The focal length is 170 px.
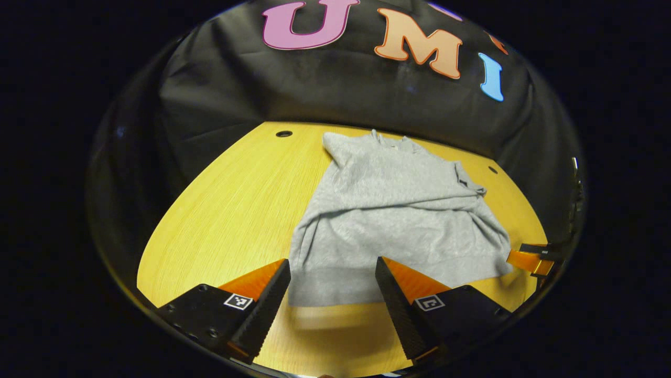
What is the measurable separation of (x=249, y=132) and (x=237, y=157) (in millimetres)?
262

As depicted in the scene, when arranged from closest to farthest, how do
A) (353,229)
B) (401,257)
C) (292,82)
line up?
(401,257), (353,229), (292,82)

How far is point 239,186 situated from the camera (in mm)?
287

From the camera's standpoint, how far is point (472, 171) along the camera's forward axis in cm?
41.8

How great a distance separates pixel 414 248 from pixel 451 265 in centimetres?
6.9

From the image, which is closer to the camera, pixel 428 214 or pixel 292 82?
pixel 428 214

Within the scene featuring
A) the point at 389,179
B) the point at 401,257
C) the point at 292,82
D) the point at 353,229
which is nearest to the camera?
the point at 401,257

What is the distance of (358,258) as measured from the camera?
19.3cm

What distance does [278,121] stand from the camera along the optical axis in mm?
552

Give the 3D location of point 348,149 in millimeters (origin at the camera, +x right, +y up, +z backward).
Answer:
(28, 102, -338)

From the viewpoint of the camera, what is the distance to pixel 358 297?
15.4cm

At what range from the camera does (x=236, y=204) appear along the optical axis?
0.25m

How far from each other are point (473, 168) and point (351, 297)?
23.16 inches

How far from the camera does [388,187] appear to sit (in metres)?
0.29

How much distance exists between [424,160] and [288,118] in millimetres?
477

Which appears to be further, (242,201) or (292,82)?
(292,82)

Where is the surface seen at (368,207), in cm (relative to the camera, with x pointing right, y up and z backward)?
(5.1, -2.6, -25.7)

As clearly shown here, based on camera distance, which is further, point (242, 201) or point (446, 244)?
point (242, 201)

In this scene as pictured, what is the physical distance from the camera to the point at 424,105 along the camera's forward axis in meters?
0.43

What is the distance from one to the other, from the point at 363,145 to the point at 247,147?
31.9 cm

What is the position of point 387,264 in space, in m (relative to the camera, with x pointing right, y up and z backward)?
(0.044, -0.068, -0.126)

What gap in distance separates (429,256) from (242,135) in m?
0.70

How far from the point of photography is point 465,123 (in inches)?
17.10
